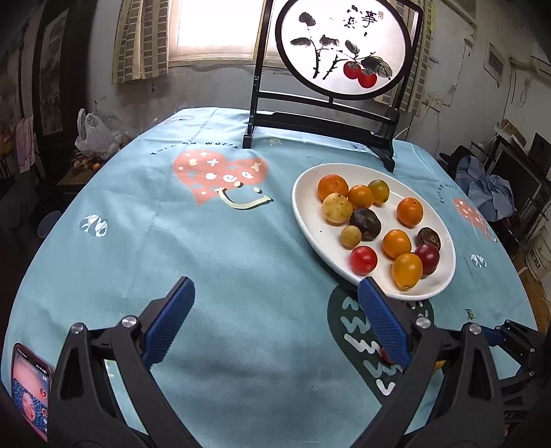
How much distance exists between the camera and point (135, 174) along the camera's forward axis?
0.900 feet

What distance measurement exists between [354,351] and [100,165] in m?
1.188

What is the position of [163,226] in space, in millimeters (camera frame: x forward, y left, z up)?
(225, 132, -9)

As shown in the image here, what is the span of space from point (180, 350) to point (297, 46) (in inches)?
21.38

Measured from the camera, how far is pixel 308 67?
0.377m

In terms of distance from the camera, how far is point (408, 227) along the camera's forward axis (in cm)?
28.8

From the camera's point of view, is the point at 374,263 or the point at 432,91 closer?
the point at 374,263

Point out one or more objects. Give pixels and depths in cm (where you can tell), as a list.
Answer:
- phone [29,389]
- white plate [307,221]
- black-framed round painted screen [341,48]: 33.1 cm
- round table [138,241]: 20.1 cm

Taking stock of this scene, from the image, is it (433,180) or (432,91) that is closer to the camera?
(433,180)

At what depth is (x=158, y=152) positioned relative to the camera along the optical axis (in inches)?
12.85

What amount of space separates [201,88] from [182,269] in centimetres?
105.6

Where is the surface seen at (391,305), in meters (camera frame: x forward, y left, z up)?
(0.080, -0.052, -0.040)

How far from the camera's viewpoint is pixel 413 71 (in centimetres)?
67.0

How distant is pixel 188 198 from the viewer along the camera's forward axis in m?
0.264

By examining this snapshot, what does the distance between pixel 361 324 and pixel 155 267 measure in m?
0.210

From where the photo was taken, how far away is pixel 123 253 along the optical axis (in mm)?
186

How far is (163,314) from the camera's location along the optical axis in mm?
75

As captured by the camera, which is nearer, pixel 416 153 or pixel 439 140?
pixel 416 153
